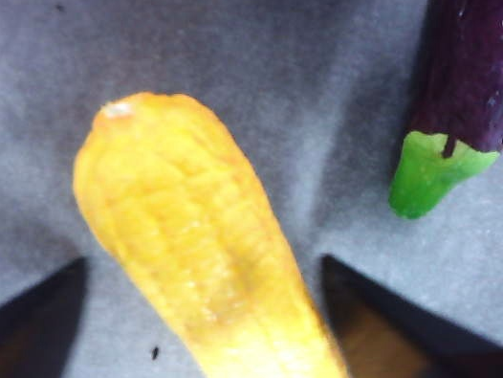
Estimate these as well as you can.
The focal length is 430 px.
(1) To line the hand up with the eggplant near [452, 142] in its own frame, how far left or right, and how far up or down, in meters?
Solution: You'd move 0.073 m right and 0.037 m up.
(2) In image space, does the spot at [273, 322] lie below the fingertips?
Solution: Yes.
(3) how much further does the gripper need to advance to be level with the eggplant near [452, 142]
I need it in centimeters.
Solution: 1.0 cm forward.
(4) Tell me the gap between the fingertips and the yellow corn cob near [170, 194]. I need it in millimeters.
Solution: 46 mm.
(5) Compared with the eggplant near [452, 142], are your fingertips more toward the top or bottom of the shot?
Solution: The fingertips are closer to the bottom edge than the eggplant near [452, 142].
